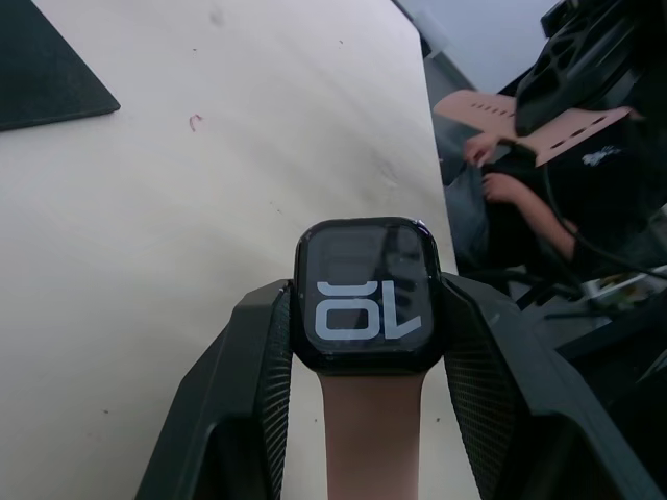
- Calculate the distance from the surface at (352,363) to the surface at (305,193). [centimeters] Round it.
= 16
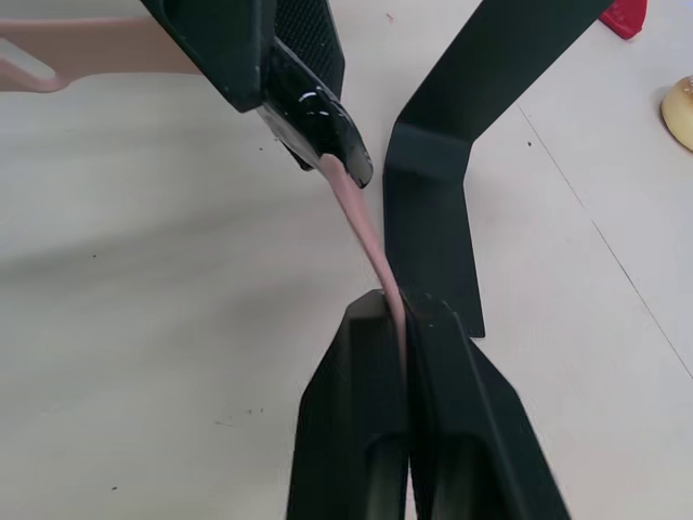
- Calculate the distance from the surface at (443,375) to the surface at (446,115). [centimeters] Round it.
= 19
